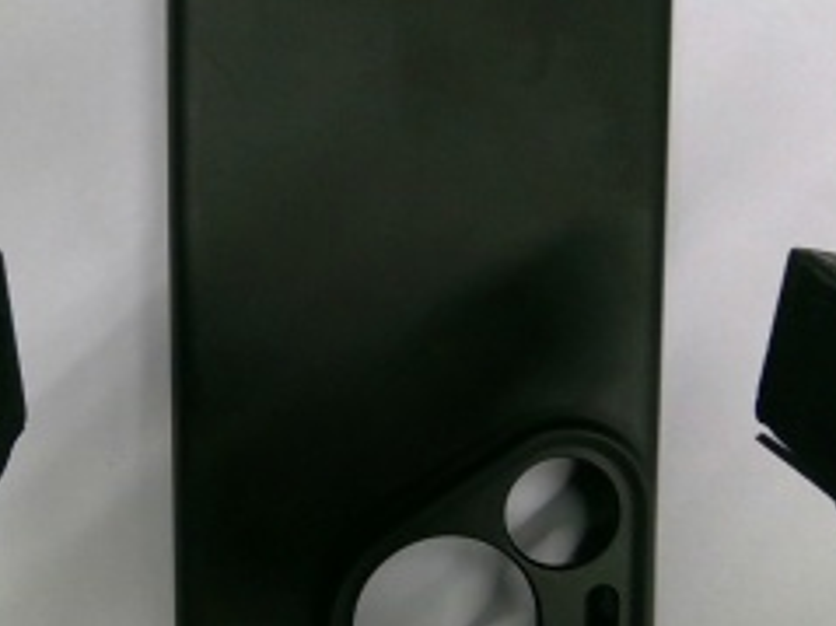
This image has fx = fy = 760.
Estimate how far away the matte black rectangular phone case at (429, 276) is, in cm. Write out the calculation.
Actual size ≈ 7.6 cm
Endpoints: (176, 276), (659, 276)
Apparent size = 659 - 176 = 483 px
Depth = focal length · actual size / apparent size = 760 · 7.6 / 483 = 12.0 cm
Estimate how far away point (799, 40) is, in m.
0.129
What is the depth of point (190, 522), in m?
0.118
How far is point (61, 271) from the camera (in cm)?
12.3
